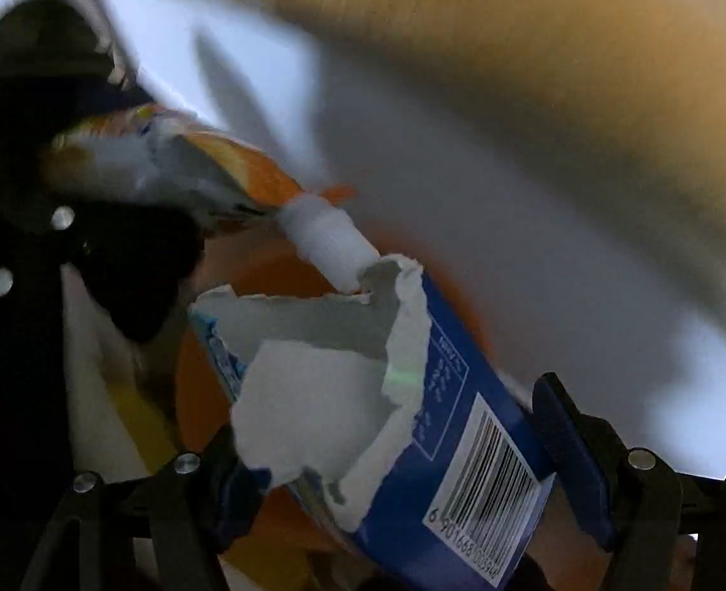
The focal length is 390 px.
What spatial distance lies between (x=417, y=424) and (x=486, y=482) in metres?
0.024

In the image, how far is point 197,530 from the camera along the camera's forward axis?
0.195 ft

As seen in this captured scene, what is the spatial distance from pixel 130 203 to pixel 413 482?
11.0 centimetres

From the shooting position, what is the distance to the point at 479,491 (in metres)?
0.077

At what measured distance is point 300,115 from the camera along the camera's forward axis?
26.4 centimetres

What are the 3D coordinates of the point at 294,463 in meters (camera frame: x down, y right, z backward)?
(0.030, -0.013, -0.066)

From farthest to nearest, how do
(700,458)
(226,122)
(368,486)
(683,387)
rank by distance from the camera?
1. (226,122)
2. (700,458)
3. (683,387)
4. (368,486)

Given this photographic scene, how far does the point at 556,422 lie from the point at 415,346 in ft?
0.152

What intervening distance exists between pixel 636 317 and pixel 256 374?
170mm

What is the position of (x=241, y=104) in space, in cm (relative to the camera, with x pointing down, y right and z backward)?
(-18.2, -12.3, -33.7)

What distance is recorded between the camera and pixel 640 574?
0.126 feet

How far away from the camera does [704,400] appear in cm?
14.9

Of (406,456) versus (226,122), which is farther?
(226,122)

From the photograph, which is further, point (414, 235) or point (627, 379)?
point (414, 235)

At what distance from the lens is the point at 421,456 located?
0.072 m

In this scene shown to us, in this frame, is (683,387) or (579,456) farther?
(683,387)

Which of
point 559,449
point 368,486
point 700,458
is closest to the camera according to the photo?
point 368,486

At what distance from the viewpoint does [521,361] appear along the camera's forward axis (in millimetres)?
327

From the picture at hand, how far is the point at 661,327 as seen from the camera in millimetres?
143

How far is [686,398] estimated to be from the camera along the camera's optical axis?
162mm

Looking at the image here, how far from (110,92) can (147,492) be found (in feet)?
0.481

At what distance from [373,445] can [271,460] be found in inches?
0.75

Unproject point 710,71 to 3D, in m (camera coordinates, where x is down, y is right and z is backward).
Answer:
(-0.056, 0.083, -0.055)
